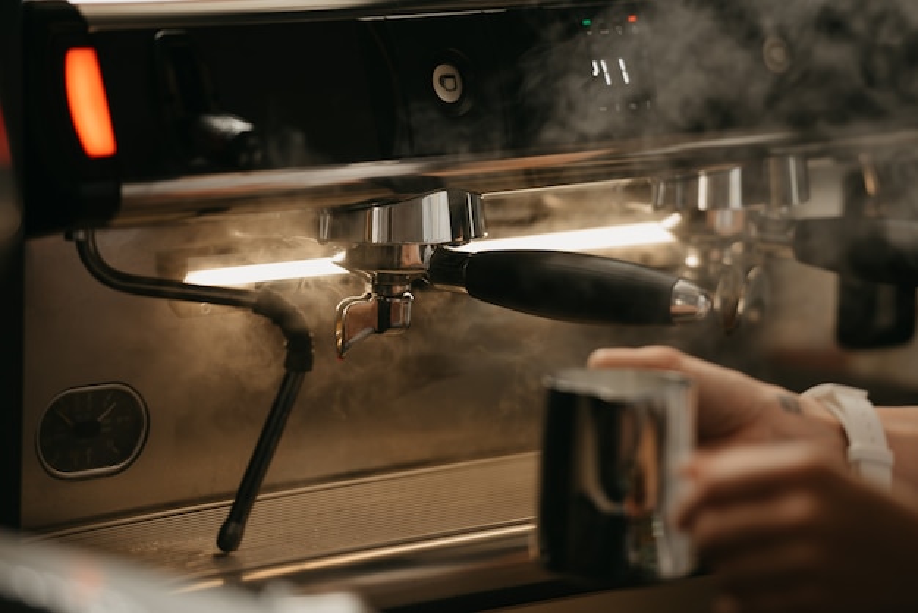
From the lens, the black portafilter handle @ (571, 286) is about 857 millimeters away.
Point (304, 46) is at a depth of 802 millimeters.
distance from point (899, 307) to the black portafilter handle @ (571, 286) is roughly 400 millimeters
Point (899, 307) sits 1185 millimeters from the camera.
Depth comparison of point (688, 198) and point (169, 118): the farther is point (688, 198).
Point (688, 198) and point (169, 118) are 313 millimeters apart.
